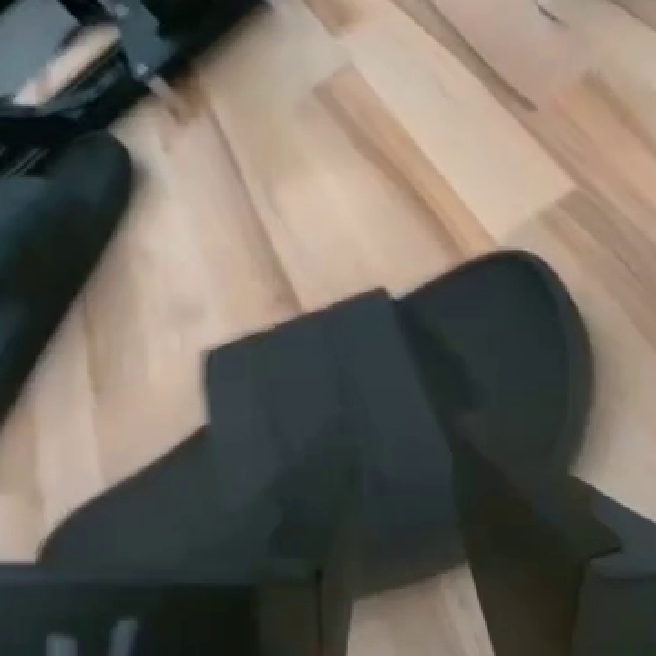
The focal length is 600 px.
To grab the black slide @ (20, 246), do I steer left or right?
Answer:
Left.
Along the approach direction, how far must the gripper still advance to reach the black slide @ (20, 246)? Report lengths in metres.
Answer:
Approximately 0.25m.
